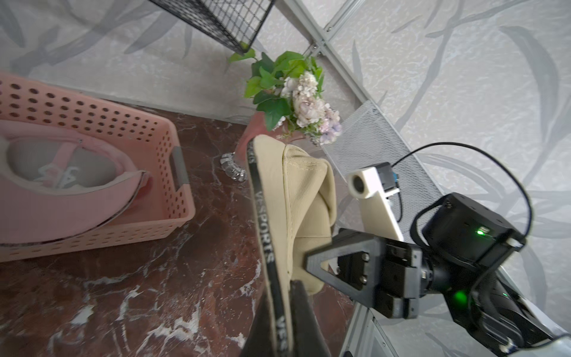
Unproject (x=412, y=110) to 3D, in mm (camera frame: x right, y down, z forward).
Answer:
(373, -182, 582)

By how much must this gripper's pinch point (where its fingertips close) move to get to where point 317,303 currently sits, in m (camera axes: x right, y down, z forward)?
(0.088, 0.263, 0.436)

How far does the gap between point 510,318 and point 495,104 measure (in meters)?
0.502

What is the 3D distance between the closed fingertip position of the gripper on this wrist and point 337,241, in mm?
136

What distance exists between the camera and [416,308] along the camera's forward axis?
7.40 inches

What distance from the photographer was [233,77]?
24.32 inches

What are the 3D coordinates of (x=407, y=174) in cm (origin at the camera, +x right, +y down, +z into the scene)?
(35.7, -0.9, 58.0)

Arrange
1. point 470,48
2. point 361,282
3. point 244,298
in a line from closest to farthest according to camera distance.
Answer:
point 361,282 < point 244,298 < point 470,48

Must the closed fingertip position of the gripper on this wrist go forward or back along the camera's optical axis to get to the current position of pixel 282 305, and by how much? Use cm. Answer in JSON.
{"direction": "back", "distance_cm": 3.4}

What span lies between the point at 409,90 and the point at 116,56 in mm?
728

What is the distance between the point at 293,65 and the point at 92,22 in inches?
14.17

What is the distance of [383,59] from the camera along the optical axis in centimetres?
60.9

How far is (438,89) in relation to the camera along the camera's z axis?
54.8cm

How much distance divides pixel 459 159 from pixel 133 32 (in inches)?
31.89

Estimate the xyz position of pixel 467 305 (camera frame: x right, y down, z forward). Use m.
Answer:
(0.207, 0.135, 0.226)

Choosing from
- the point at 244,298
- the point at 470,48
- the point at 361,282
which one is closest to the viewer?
the point at 361,282

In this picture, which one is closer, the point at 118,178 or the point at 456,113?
the point at 118,178

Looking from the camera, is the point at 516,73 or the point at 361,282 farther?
the point at 516,73

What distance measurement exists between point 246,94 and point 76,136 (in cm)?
29.1

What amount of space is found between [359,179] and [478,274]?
16.3 cm

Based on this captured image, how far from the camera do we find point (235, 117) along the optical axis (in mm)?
750

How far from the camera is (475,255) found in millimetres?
217

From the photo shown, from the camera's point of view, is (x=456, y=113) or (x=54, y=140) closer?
(x=54, y=140)

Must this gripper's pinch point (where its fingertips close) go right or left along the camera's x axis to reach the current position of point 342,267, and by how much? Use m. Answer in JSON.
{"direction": "right", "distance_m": 0.068}

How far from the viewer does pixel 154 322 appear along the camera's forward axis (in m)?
0.286

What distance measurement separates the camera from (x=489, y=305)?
0.719ft

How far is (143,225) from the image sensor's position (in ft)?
0.886
